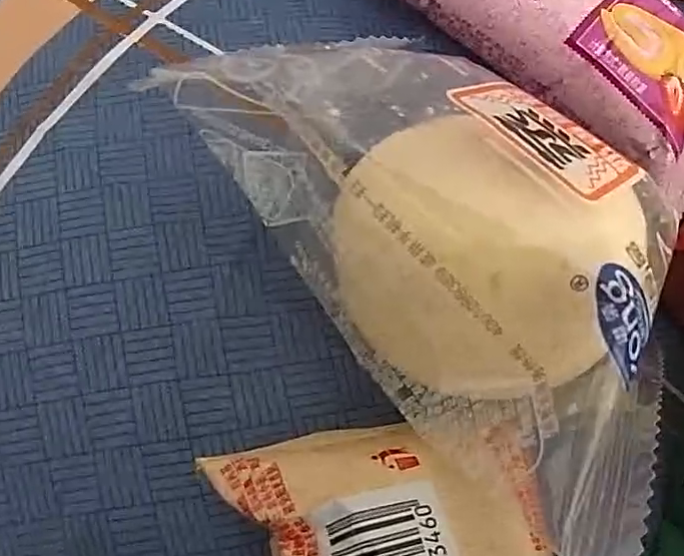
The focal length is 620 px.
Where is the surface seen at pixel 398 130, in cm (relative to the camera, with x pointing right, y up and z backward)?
(0.8, 2.2, -8.9)

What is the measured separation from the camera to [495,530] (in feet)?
0.292

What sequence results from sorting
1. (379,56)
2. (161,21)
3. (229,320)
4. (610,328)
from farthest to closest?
(161,21), (229,320), (379,56), (610,328)

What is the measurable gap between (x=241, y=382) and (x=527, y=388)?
0.192ft

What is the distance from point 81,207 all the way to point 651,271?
11.2 cm

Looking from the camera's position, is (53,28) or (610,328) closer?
(610,328)

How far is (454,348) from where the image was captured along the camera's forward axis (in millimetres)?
88

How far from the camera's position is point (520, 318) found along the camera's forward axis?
0.270 ft

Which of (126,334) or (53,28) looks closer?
(126,334)

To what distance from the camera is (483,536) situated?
88 millimetres

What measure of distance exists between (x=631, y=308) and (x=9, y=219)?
0.123m

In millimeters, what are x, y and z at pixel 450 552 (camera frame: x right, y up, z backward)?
(17, -42, -87)

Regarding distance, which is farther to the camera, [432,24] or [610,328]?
[432,24]

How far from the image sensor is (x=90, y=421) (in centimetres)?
11.2

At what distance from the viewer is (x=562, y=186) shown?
87 mm

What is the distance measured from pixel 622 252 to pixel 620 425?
0.082 feet

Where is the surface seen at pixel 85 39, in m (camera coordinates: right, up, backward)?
(-0.065, 0.064, -0.140)

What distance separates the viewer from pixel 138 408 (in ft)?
0.374

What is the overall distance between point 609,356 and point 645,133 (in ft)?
0.247

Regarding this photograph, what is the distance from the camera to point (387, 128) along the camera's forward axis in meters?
0.090

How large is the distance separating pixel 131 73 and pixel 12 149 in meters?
0.033

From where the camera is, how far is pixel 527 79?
141 mm

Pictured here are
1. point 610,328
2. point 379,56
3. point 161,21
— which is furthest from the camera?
point 161,21
